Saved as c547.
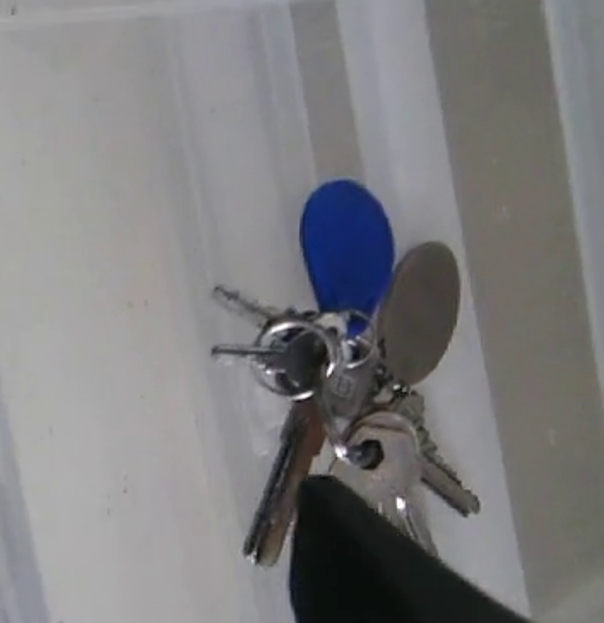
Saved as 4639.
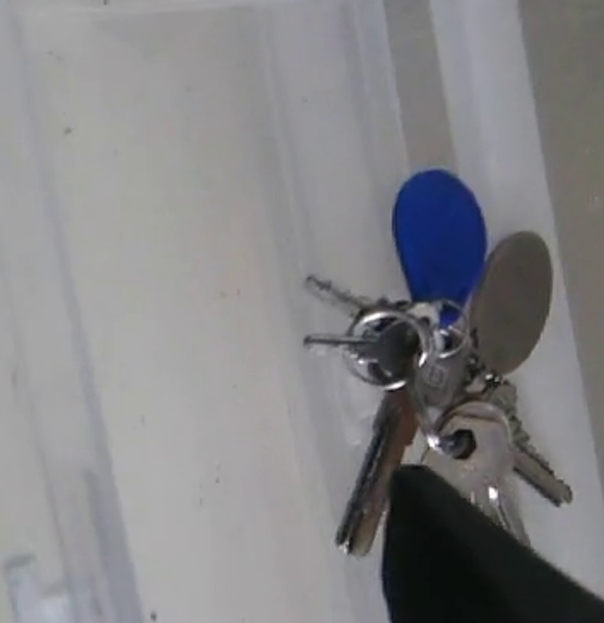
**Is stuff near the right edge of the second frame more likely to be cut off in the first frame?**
No

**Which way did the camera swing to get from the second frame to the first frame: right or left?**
Right

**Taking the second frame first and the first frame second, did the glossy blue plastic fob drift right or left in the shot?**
Left

